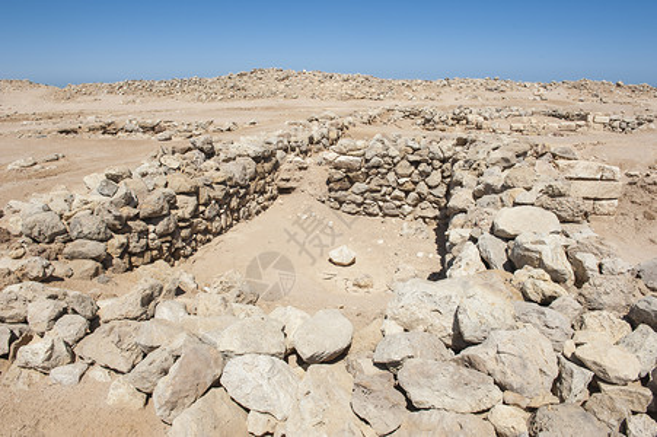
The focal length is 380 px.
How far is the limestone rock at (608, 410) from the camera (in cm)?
240.6
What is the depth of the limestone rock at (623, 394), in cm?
241.0
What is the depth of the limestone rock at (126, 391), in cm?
290.2
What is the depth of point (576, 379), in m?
2.535
